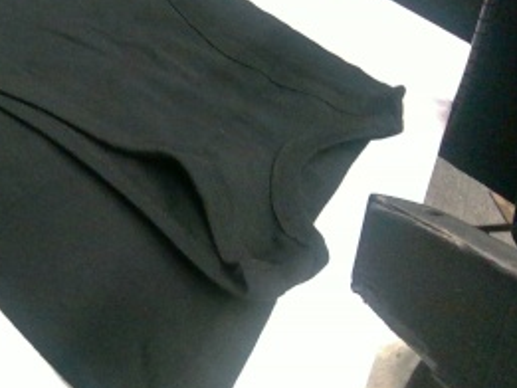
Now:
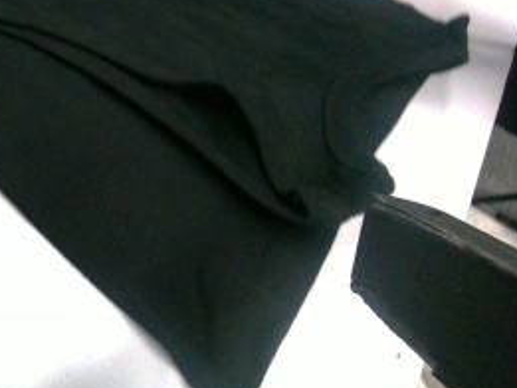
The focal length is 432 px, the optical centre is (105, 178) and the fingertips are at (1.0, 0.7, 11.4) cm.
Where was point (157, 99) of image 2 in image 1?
[114, 164]
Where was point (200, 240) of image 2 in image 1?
[146, 310]
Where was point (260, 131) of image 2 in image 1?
[208, 200]
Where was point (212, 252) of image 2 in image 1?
[157, 322]
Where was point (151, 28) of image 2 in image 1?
[112, 90]
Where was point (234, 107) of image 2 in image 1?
[185, 175]
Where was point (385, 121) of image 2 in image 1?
[327, 187]
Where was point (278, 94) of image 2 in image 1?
[228, 160]
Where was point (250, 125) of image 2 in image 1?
[199, 194]
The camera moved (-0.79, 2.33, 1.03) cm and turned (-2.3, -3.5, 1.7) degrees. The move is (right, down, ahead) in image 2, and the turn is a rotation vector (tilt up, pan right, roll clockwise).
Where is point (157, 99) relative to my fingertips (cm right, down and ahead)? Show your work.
Match in image 1: (114, 164)
Lens distortion: small
With the camera's turn undone = (114, 164) rotated by (2.3, 3.5, -1.7) degrees = (140, 146)
Disparity in y = 146 - 99 = 47 px
Pixels from centre = 146 - 178 = -32 px
Depth = (focal length · move down - pixels from centre · move ahead) / disparity = (432 · 2.33 - (-32) · 1.03) / 47 = (1006.56 - (-32.96)) / 47 = 1039.52 / 47 = 22.1 cm
Right of the camera = (x - centre x) · depth / focal length = (157 - 105) · 22.1 / 432 = 2.7 cm
Down from the camera = (y - centre y) · depth / focal length = (99 - 178) · 22.1 / 432 = -4.0 cm
From the fingertips = (right, down, depth) - fingertips = (2.7, -4.0, 22.1) - (1.0, 0.7, 11.4) = (1.7, -4.7, 10.7) cm
Is that point where the fingertips would close? no
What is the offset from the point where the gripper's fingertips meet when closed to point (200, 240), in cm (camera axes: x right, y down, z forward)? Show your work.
Match in image 1: (146, 310)
Lens distortion: small
With the camera's turn undone = (146, 310) rotated by (2.3, 3.5, -1.7) degrees = (176, 291)
Disparity in y = 291 - 240 = 51 px
Pixels from centre = 291 - 178 = 113 px
Depth = (focal length · move down - pixels from centre · move ahead) / disparity = (432 · 2.33 - 113 · 1.03) / 51 = (1006.56 - 116.39) / 51 = 890.17 / 51 = 17.5 cm
Right of the camera = (x - centre x) · depth / focal length = (200 - 105) · 17.5 / 432 = 3.8 cm
Down from the camera = (y - centre y) · depth / focal length = (240 - 178) · 17.5 / 432 = 2.5 cm
From the fingertips = (right, down, depth) - fingertips = (3.8, 2.5, 17.5) - (1.0, 0.7, 11.4) = (2.8, 1.8, 6.1) cm
Is that point where the fingertips would close? no
